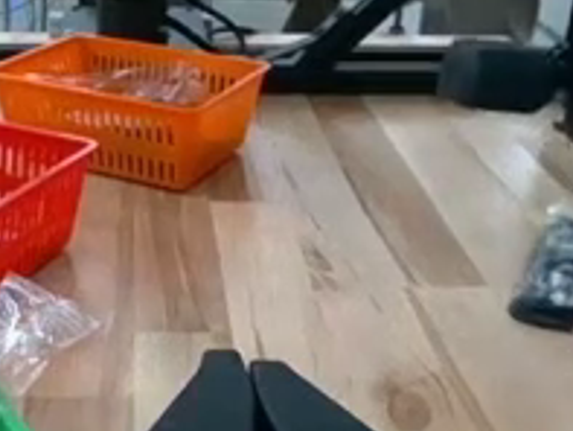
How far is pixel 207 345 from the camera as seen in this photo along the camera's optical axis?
1.428 ft

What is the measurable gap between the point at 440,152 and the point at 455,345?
262mm

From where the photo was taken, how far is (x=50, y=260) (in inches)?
19.67

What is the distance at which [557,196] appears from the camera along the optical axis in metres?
0.620

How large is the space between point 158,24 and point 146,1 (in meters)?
0.021

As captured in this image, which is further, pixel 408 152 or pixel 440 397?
pixel 408 152

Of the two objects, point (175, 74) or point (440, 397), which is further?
point (175, 74)

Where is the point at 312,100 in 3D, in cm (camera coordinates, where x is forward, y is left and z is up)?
(78.8, -1.8, 9.3)

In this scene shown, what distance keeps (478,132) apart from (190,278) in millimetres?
317

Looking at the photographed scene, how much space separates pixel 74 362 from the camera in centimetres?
41.5

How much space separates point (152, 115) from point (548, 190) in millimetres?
257

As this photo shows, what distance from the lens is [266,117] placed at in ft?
2.441

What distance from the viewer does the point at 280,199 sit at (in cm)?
59.6

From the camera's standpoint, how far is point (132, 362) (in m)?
0.418

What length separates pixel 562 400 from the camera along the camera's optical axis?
0.411 metres

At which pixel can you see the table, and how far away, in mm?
(385, 248), 537 mm

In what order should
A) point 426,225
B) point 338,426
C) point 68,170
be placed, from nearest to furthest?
point 338,426 → point 68,170 → point 426,225

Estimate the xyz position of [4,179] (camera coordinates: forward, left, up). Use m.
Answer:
(0.527, 0.163, 0.021)
